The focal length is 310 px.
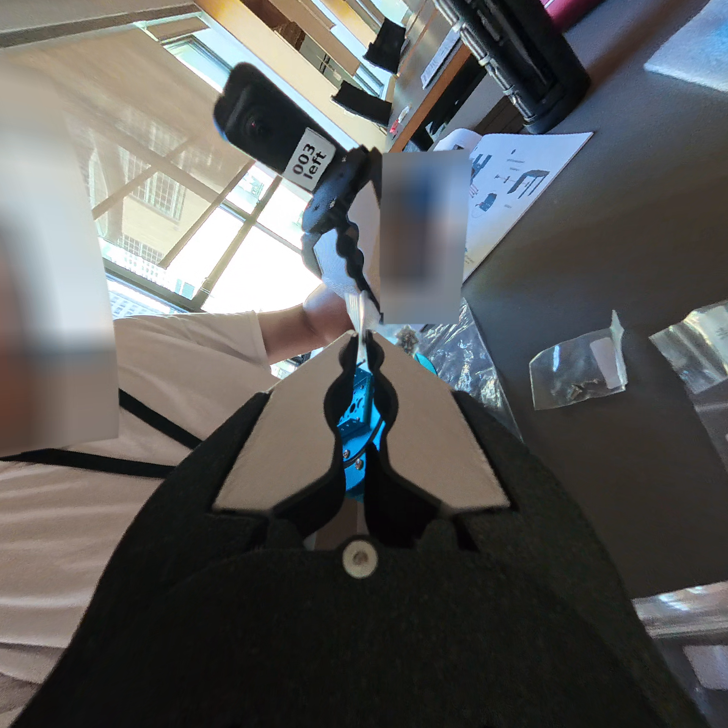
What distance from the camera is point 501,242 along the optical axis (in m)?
0.291

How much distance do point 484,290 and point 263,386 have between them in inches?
13.62

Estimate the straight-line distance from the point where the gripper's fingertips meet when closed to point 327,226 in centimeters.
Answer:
12.0

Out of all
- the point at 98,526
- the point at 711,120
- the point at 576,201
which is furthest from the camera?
the point at 98,526

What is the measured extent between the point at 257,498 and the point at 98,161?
2.967 meters

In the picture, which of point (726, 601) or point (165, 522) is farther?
point (726, 601)

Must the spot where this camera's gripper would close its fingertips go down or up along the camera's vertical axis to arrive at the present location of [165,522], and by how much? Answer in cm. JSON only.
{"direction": "down", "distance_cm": 4.7}

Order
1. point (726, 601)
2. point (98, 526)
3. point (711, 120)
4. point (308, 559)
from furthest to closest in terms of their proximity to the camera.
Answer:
point (98, 526) > point (711, 120) > point (726, 601) > point (308, 559)

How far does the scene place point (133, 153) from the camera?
2.180 metres

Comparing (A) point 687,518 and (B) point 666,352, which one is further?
(B) point 666,352

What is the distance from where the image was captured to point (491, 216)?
1.059 ft

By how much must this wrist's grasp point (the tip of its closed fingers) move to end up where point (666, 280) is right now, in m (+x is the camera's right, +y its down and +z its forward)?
(0.159, -0.029, 0.007)

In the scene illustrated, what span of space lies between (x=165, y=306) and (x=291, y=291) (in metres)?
1.013

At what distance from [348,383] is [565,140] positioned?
325 millimetres

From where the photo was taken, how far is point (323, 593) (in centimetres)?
4.7

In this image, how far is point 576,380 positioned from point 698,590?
0.322ft

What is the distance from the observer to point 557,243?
23.2 centimetres

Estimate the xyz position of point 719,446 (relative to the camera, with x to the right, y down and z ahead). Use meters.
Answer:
(0.138, 0.032, 0.119)

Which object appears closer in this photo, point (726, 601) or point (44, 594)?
point (726, 601)

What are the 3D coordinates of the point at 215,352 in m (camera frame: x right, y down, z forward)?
(-0.224, -0.017, 0.459)

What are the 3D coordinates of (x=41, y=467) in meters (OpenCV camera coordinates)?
(-0.312, 0.100, 0.296)

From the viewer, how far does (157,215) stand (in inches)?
84.27

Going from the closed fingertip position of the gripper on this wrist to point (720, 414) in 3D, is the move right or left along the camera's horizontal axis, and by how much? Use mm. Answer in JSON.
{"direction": "right", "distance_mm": 143}

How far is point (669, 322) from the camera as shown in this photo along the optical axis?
15.1cm

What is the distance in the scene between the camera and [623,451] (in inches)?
5.65

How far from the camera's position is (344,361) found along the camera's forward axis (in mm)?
111

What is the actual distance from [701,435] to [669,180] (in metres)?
0.156
